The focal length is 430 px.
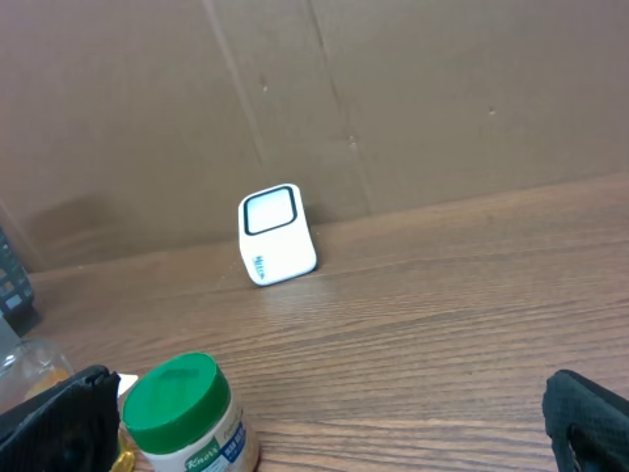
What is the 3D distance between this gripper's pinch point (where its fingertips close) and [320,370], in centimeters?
29.9

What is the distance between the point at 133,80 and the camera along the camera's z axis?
66.9 cm

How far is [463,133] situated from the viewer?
556 millimetres

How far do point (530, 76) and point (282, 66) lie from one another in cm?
32.2

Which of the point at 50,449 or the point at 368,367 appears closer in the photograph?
the point at 50,449

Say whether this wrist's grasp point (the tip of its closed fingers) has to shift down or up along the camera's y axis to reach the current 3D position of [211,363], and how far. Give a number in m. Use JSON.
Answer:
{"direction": "down", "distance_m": 0.054}

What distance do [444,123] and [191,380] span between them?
1.463 feet

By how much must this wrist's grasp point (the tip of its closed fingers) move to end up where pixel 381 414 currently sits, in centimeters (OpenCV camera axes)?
(4.5, 9.9, 21.9)

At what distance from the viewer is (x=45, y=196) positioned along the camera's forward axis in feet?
2.784

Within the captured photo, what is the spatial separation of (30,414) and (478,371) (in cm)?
31.1

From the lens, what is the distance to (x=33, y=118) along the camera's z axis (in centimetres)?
76.5

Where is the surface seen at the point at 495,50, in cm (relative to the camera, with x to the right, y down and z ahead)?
(22.0, -22.5, 49.8)

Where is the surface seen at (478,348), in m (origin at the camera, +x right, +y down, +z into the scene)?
(0.135, 0.092, 0.339)

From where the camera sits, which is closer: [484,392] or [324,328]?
[484,392]

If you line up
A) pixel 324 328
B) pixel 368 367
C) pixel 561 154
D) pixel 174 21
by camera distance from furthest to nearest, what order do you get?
pixel 174 21 → pixel 561 154 → pixel 324 328 → pixel 368 367

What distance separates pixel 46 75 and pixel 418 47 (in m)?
0.596

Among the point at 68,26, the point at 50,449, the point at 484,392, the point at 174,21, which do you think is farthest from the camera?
the point at 68,26

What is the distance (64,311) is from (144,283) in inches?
5.19

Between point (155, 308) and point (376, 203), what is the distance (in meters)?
0.351

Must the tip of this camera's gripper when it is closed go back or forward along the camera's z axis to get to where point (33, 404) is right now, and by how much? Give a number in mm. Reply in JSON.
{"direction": "back", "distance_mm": 19}

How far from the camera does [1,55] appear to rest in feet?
2.363

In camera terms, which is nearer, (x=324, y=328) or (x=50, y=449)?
(x=50, y=449)

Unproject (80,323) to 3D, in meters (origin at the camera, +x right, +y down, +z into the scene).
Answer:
(-0.337, 0.126, 0.636)

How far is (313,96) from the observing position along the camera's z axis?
23.40 inches

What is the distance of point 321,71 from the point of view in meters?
0.574

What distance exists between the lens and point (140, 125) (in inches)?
27.75

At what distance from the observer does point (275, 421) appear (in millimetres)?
345
